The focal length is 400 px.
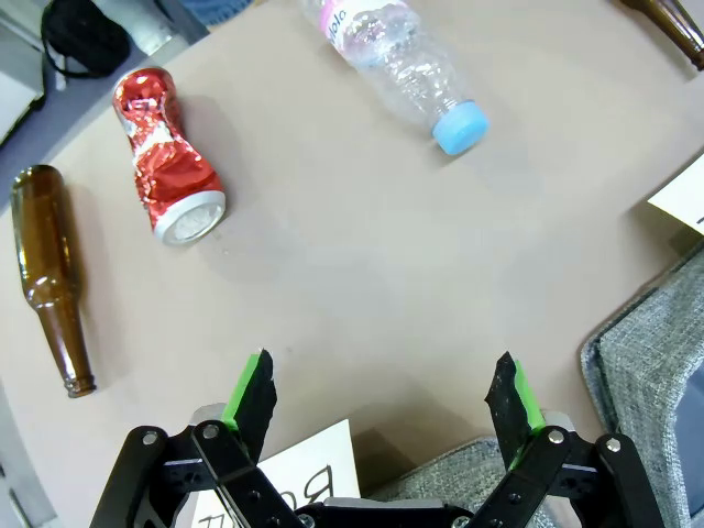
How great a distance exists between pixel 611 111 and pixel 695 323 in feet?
0.54

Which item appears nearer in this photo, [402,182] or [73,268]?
[402,182]

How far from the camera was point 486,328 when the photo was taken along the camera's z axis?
0.23 m

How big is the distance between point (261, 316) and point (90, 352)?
0.16 m

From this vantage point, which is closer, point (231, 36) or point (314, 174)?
point (314, 174)

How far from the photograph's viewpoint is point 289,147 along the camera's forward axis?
26.0 centimetres

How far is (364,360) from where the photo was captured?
239mm

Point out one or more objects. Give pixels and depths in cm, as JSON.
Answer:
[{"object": "brown bottle", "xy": [48, 275], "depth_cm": 24.3}, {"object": "dented red can", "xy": [168, 153], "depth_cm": 22.6}]

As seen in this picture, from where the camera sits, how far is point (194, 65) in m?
0.28

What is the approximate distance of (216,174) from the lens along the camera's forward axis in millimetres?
243

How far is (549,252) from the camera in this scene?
0.23 meters

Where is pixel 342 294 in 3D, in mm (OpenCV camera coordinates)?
(-6, 15, 245)

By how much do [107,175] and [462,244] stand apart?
28.7 centimetres

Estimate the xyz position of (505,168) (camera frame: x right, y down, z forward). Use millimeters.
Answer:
(97, -64, 235)

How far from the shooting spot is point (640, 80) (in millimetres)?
222

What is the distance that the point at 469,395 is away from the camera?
8.93 inches

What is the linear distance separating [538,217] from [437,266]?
72mm

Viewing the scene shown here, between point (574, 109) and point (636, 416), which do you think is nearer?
point (636, 416)
